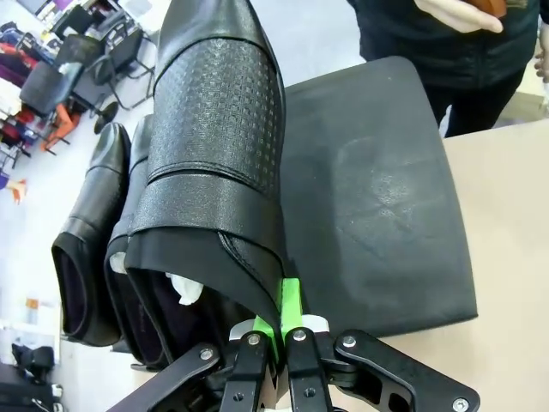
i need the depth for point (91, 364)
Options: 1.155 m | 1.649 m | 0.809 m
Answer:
1.649 m
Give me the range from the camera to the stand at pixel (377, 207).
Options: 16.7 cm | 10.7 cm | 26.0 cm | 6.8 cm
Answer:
26.0 cm
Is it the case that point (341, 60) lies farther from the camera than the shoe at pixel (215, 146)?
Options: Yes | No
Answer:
Yes
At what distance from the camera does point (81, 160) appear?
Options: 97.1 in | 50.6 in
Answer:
97.1 in
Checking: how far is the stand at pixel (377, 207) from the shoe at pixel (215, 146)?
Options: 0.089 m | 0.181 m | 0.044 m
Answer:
0.181 m
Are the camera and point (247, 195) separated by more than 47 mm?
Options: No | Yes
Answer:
Yes
